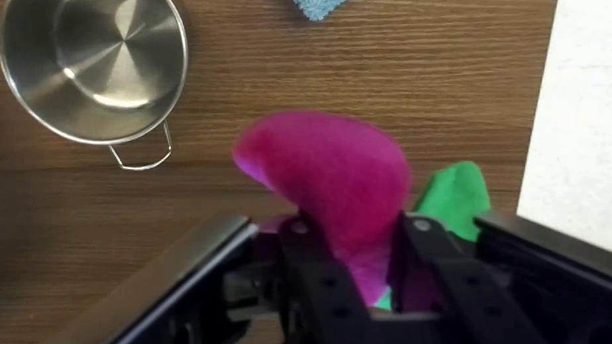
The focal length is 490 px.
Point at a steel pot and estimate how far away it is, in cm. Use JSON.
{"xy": [94, 48], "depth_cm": 30.3}
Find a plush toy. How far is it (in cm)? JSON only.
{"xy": [332, 173], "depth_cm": 14.3}
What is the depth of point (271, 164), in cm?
15.2
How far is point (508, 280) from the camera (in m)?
0.116
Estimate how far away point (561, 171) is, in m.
1.160
